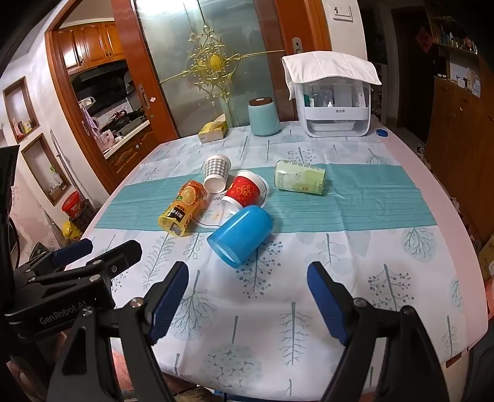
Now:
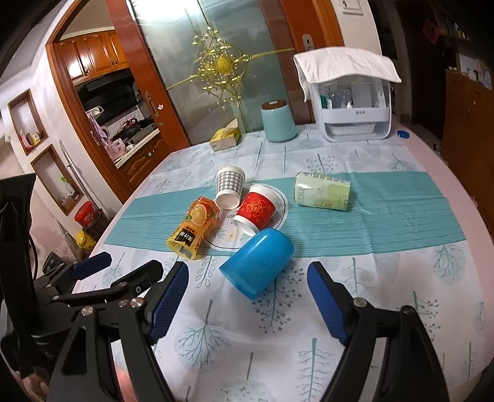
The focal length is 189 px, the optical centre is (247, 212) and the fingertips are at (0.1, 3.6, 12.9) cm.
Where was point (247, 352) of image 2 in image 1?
[232, 315]
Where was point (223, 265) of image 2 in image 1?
[210, 237]
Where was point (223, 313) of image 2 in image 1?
[210, 281]
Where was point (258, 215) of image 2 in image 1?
[246, 198]
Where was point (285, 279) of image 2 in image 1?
[266, 251]
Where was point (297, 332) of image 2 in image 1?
[278, 297]
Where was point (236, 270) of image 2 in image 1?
[222, 240]
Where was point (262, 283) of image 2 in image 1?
[244, 253]
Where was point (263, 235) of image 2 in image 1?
[246, 211]
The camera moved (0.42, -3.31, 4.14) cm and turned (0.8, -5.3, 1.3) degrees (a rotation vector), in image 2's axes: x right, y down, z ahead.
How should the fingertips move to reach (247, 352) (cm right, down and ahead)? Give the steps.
Match in image 1: (232, 315)
Lens distortion: too large to triangulate
Depth ≈ 20.7 cm
Right of the camera ≈ 0.0 cm
Down from the camera ≈ 18.9 cm
From the fingertips = (right, down, depth) - fingertips = (0.0, 18.9, 20.7) - (0.1, 3.6, 12.9) = (-0.1, 15.3, 7.8) cm
Would closing now pinch that exact spot? no
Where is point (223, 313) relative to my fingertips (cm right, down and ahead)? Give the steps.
Match in image 1: (210, 281)
Lens distortion: too large to triangulate
Depth ≈ 26.1 cm
Right of the camera ≈ -3.7 cm
Down from the camera ≈ 15.4 cm
From the fingertips = (right, down, depth) - fingertips = (-3.7, 15.4, 26.1) - (0.1, 3.6, 12.9) = (-3.8, 11.8, 13.2) cm
Would closing now pinch that exact spot? no
